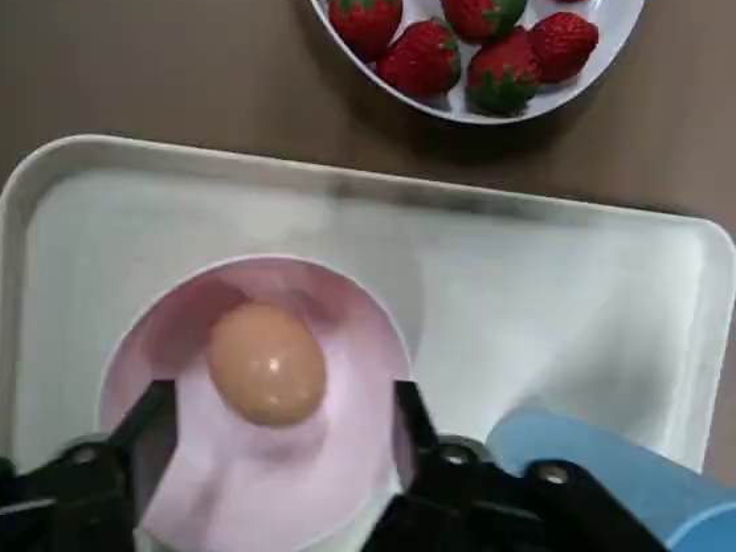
[request] Tell me how to nudge the arm so it's aiming right at the egg near (x=266, y=363). (Unit: cm) Just the number. Use signs: + is left and up.
[reply] (+0.8, +0.9)
[request] Need to know: does aligning with the pink bowl near (x=332, y=474) require a leftward move of the jaws? Answer yes or no.
[reply] no
[request] tell me up or down in the wrist image to point at the pink bowl near (x=332, y=474)
[reply] down
